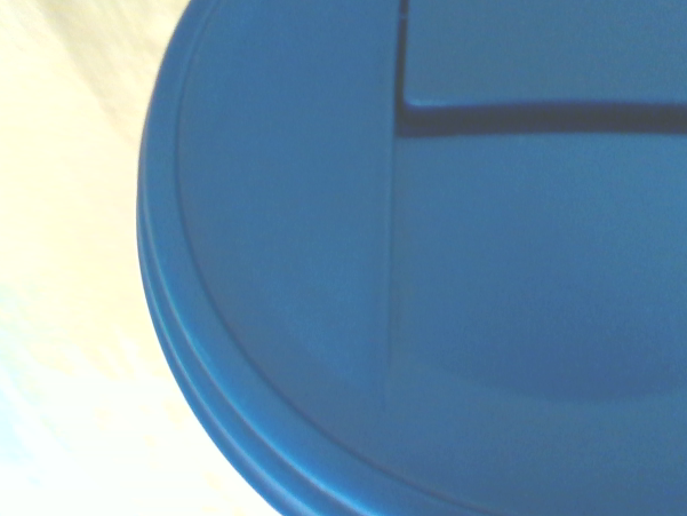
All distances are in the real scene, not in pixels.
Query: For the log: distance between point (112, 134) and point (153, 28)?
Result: Around 53 millimeters.
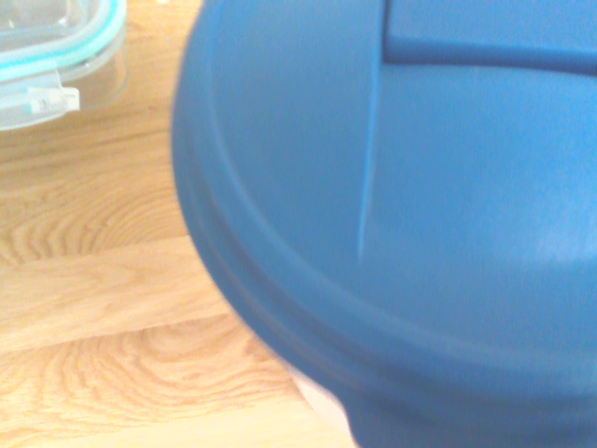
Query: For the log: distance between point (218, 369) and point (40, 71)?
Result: Around 180 millimeters.
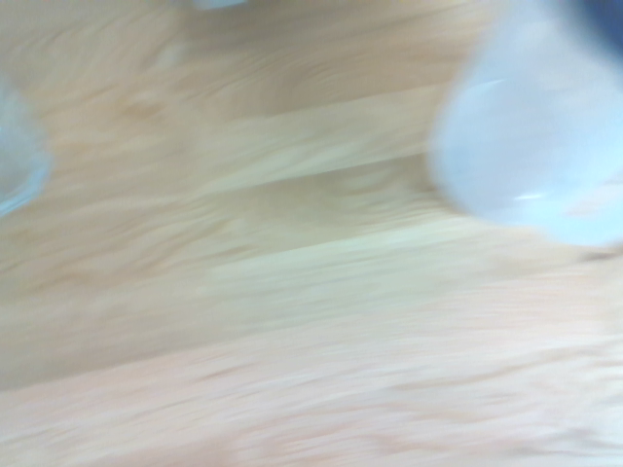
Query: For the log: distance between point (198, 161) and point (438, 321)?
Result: Around 193 millimeters.
